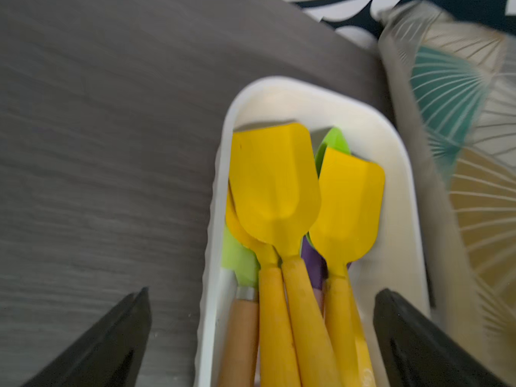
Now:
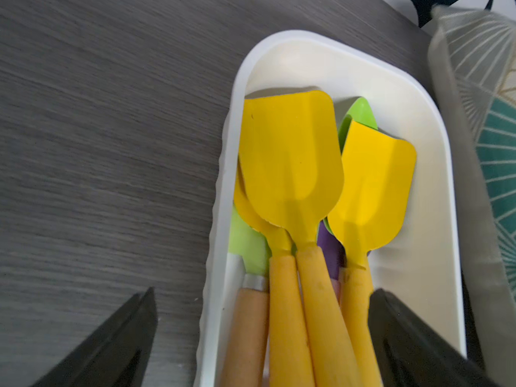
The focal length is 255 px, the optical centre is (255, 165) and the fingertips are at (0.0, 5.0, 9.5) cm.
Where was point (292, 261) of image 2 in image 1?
[278, 272]
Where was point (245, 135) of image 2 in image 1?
[235, 163]
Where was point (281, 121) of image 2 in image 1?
[266, 150]
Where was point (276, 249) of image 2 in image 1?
[264, 263]
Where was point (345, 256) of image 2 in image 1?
[327, 268]
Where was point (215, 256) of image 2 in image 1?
[210, 270]
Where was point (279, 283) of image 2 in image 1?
[267, 293]
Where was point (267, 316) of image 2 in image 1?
[257, 324]
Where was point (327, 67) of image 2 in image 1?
[305, 103]
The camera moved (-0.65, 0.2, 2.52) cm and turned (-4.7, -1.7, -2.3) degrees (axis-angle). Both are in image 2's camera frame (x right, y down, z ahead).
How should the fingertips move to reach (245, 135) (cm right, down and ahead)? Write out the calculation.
Match in image 1: (235, 163)
Lens distortion: small
Corrected for the turn = (235, 163) rotated by (4.7, 1.7, 2.3) degrees = (243, 141)
Disparity in y = 141 − 135 = 6 px, too small to triangulate
Depth by eye ≈ 15.5 cm
Right of the camera = (x − centre x) × depth / focal length = (245 − 255) × 15.5 / 255 = -0.6 cm
Down from the camera = (y − centre y) × depth / focal length = (135 − 165) × 15.5 / 255 = -1.8 cm
From the fingertips = (right, down, depth) − fingertips = (-0.6, -1.8, 15.5) − (0.0, 5.0, 9.5) = (-0.6, -6.8, 6.0) cm
Between the fingers? no
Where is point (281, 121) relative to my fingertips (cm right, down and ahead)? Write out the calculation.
Match in image 1: (266, 150)
Lens distortion: small
Corrected for the turn = (266, 150) rotated by (4.7, 1.7, 2.3) degrees = (275, 129)
Disparity in y = 129 − 121 = 8 px, too small to triangulate
Depth by eye ≈ 16.5 cm
Right of the camera = (x − centre x) × depth / focal length = (281 − 255) × 16.5 / 255 = 1.7 cm
Down from the camera = (y − centre y) × depth / focal length = (121 − 165) × 16.5 / 255 = -2.8 cm
From the fingertips = (right, down, depth) − fingertips = (1.7, -2.8, 16.5) − (0.0, 5.0, 9.5) = (1.7, -7.8, 7.0) cm
Between the fingers? no
